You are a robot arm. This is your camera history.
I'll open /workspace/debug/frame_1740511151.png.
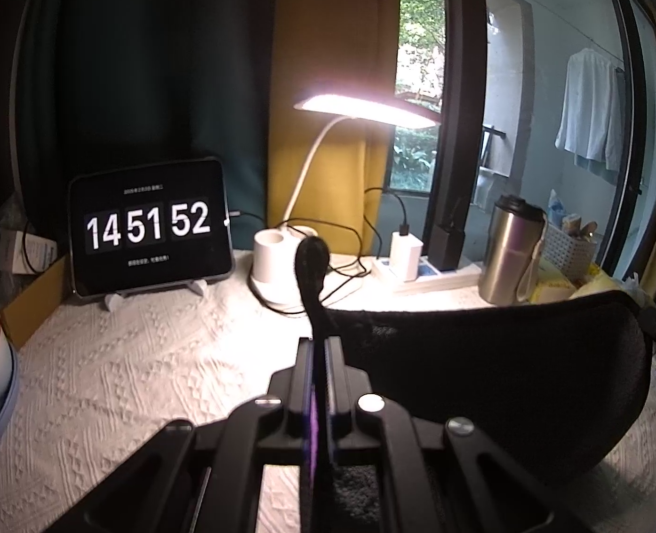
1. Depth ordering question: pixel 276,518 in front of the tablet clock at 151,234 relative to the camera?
Yes
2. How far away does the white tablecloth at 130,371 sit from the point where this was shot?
It's 234 mm away.
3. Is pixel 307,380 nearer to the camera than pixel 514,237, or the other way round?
Pixel 307,380 is in front.
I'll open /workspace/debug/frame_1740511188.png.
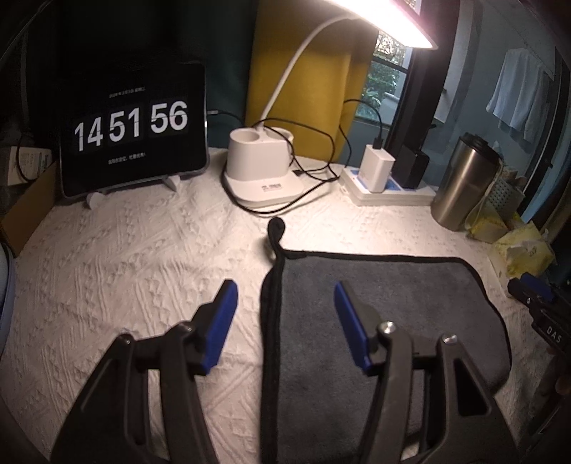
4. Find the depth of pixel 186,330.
That's 72 mm.
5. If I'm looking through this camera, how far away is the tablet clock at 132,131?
234 mm, roughly.
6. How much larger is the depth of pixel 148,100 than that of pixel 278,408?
It's 119 mm farther away.
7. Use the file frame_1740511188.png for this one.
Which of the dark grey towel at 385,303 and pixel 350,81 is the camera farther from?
Pixel 350,81, by depth.
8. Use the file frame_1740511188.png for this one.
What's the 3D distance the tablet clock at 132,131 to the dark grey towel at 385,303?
Looks like 383 mm.
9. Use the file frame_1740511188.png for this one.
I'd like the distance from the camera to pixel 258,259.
Estimated at 218 mm.
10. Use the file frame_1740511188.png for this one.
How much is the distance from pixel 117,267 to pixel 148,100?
Just about 234 mm.
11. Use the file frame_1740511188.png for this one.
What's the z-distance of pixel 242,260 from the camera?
Close to 215 mm.
